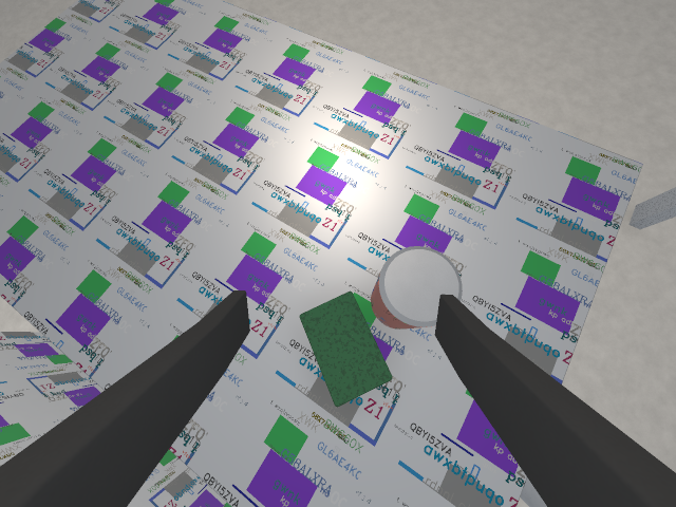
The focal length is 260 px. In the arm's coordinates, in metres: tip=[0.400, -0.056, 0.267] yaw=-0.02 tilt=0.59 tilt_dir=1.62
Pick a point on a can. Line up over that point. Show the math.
Can: pixel (414, 287)
Going straight down, the gripper lands at: (349, 324)
Offset right in the picture ≈ 0.052 m
Offset up in the picture ≈ 0.026 m
Picture right, in the arm's axes = (cos(yaw), sin(yaw)) = (cos(-0.02), sin(-0.02)) = (1.000, -0.020)
Picture up, in the arm's axes = (-sin(yaw), cos(yaw)) = (0.020, 1.000)
Move = offset right × picture right + offset up × picture up = 0.052 × (1.000, -0.020) + 0.026 × (0.020, 1.000) = (0.053, 0.025) m
New position = tip + move = (0.400, -0.056) + (0.053, 0.025) = (0.453, -0.031) m
Distance to move = √(0.053² + 0.025²) = 0.059 m
Lined up before moving (within 0.02 m)? 0.059 ≥ 0.02, so no
